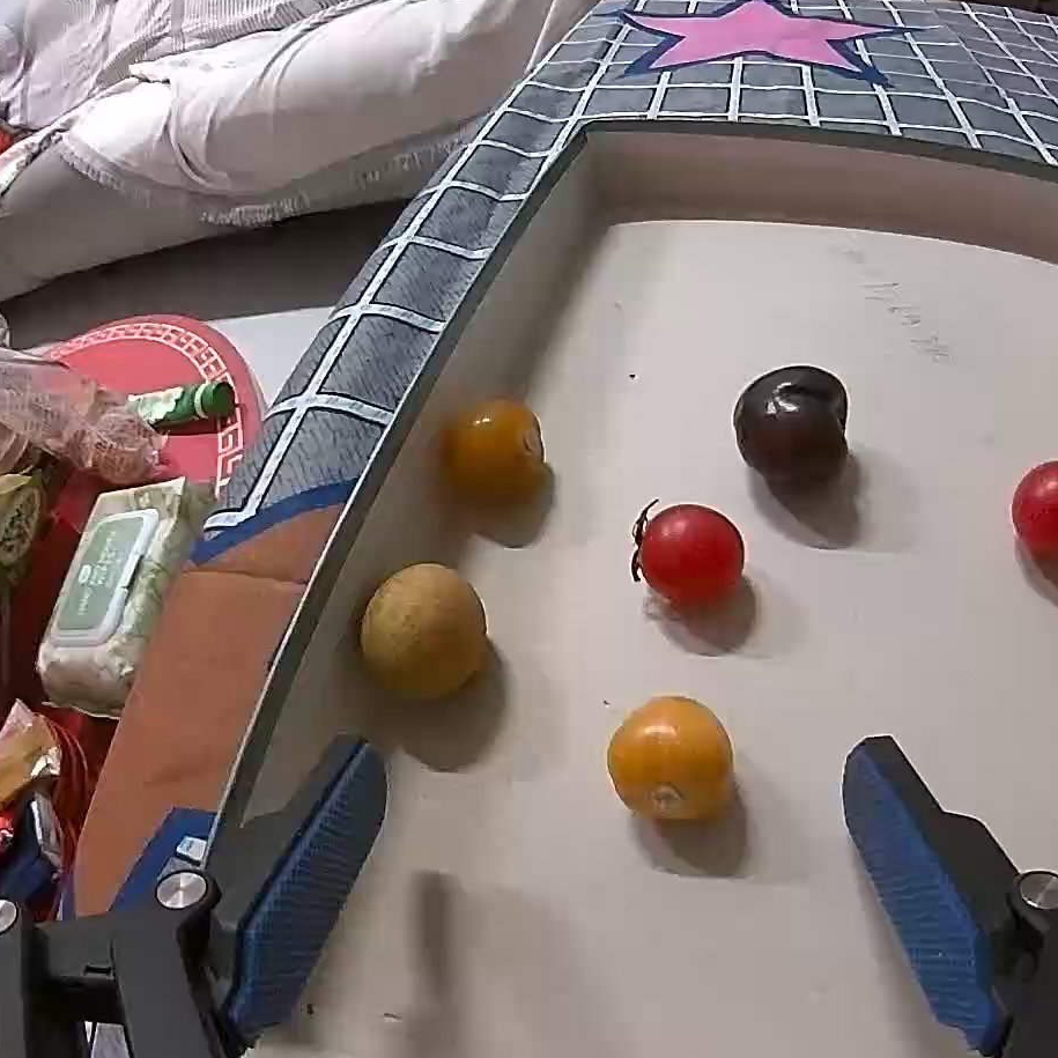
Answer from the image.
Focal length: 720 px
Tell me how wide the orange tomato is. Round it. Don't use digits.
Answer:
Two centimetres.
Which is nearest the camera out of the white tray and the dark plum?
Answer:
The dark plum.
